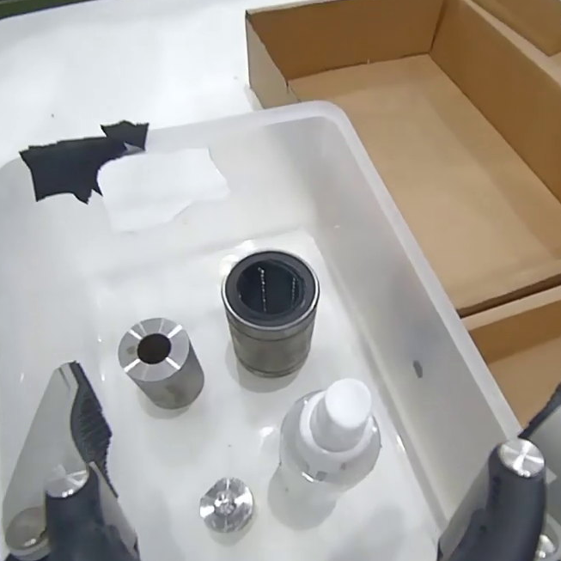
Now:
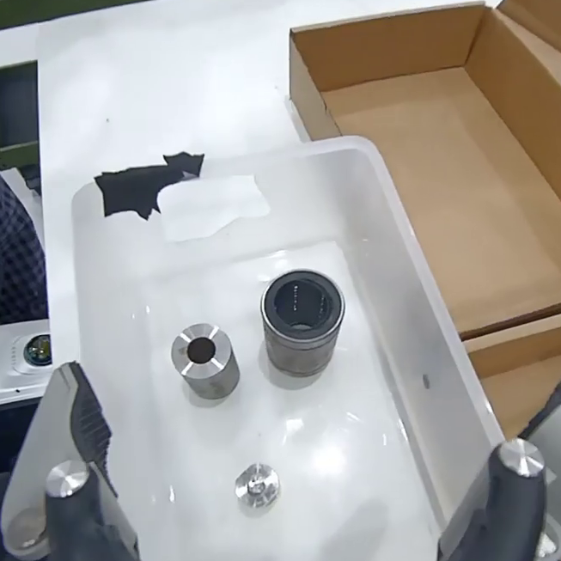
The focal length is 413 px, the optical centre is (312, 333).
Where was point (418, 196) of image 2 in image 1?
[392, 180]
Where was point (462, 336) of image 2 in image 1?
[459, 312]
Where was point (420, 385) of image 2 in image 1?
[411, 374]
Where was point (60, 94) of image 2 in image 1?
[1, 92]
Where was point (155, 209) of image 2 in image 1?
[95, 190]
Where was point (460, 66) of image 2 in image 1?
[425, 53]
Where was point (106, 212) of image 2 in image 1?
[38, 195]
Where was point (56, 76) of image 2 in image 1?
[0, 72]
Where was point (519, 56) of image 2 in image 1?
[486, 35]
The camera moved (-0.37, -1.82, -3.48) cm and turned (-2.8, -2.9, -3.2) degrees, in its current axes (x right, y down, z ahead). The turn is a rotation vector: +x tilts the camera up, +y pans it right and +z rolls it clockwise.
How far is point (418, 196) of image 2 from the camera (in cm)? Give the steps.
Match in image 1: (392, 180)
Lens distortion: small
With the camera's turn undone = (392, 180) rotated by (2.8, 2.9, 3.2) degrees = (425, 160)
Parallax in y = 160 − 196 = -36 px
Pixels from centre = 160 − 333 = -173 px
Depth = (focal length × move down − pixels from centre × move ahead) / parallax = (413 × (-1.82) − (-173) × (-3.48)) / (-36) = (-751.66 − 602.04) / (-36) = -1353.7 / (-36) = 37.6 cm
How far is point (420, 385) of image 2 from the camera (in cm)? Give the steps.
Match in image 1: (411, 374)
Lens distortion: small
With the camera's turn undone = (411, 374) rotated by (2.8, 2.9, 3.2) degrees = (431, 360)
Parallax in y = 360 − 385 = -25 px
Pixels from centre = 360 − 333 = 27 px
Depth = (focal length × move down − pixels from centre × move ahead) / parallax = (413 × (-1.82) − 27 × (-3.48)) / (-25) = (-751.66 − (-93.96)) / (-25) = -657.7 / (-25) = 26.3 cm
